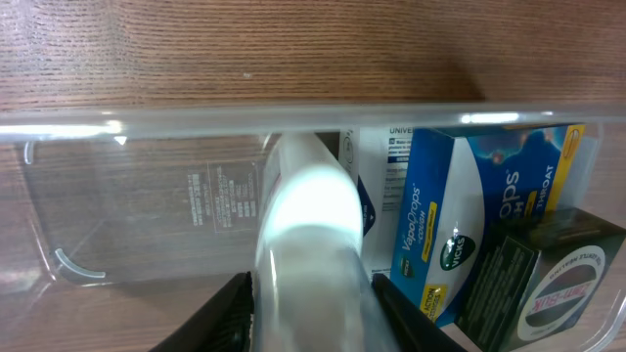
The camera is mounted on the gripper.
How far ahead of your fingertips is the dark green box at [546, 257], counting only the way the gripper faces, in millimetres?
29
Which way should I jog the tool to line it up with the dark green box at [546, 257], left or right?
right
